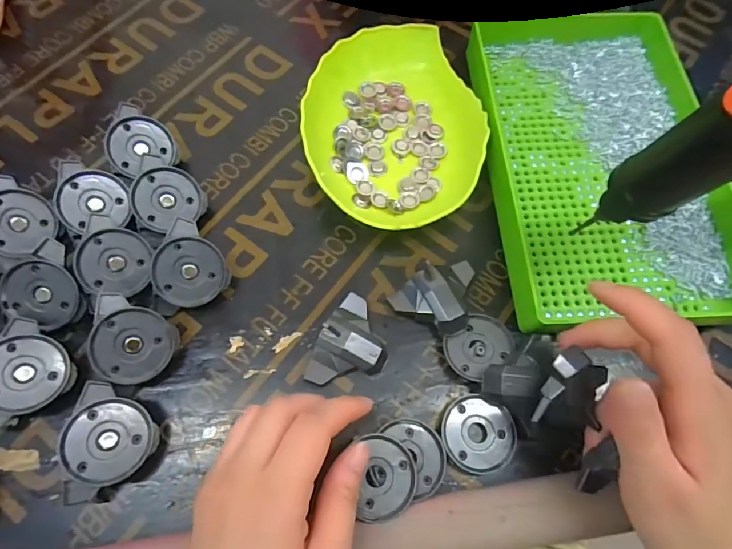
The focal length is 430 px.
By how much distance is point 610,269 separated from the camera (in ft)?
0.923

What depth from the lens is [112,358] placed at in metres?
0.242

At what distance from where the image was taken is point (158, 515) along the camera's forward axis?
0.232 m

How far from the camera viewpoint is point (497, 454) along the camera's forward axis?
243 millimetres

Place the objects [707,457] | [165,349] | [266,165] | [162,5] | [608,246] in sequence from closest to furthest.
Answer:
[707,457], [165,349], [608,246], [266,165], [162,5]

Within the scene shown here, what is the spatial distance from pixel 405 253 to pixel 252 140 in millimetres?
144

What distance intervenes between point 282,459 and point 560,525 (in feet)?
0.503

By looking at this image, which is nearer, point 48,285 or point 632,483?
point 632,483

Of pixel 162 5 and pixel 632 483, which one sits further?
pixel 162 5

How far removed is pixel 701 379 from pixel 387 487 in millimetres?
154

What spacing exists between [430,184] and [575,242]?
0.344 ft

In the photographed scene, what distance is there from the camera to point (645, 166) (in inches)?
8.01

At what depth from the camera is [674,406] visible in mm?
181

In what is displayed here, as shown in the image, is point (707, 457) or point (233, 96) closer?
point (707, 457)

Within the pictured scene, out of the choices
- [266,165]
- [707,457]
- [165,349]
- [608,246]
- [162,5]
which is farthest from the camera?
[162,5]

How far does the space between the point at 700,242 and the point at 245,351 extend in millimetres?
301

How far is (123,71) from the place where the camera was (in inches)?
13.44

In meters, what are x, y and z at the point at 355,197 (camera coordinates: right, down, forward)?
(-0.007, -0.053, 0.297)

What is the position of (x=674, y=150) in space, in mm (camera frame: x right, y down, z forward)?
(135, -54, 188)

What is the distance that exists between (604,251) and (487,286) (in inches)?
3.21

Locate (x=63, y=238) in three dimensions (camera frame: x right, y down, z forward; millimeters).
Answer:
(-198, -23, 282)

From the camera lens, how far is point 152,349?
25.1 centimetres

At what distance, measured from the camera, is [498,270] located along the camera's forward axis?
291 mm
